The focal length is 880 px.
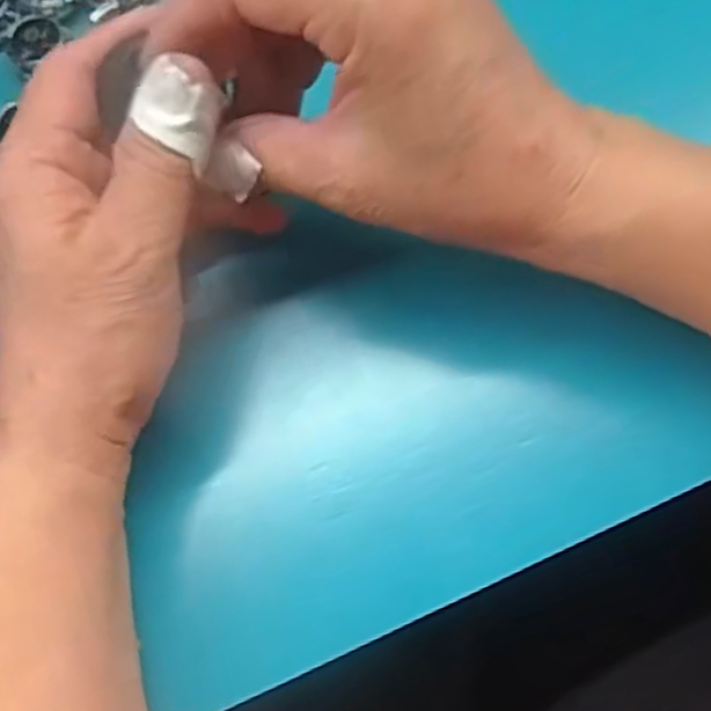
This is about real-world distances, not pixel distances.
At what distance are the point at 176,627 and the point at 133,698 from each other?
0.090ft

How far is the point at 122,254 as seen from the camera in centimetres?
24.9

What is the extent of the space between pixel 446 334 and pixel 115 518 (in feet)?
0.420

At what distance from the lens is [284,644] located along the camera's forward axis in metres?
0.284

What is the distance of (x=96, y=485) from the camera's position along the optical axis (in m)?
0.258

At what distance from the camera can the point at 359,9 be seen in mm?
229

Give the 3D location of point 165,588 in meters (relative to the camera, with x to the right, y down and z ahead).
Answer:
(-0.062, 0.077, 0.287)

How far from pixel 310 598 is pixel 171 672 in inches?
1.97

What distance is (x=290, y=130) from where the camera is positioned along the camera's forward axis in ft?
0.866

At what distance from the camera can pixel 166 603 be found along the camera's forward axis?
0.935 feet

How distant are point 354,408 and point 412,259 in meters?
0.059

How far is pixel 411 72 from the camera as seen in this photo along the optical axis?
0.233m

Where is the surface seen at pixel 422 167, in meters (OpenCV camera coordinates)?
(0.019, -0.050, 0.246)

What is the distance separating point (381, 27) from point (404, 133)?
2.7 cm

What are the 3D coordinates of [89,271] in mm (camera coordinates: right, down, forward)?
(-73, -22, 250)

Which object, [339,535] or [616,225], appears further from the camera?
[339,535]

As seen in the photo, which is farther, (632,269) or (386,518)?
(386,518)

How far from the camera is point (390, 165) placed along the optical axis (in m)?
0.248

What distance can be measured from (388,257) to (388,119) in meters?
0.091

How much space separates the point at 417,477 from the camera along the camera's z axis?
0.299m
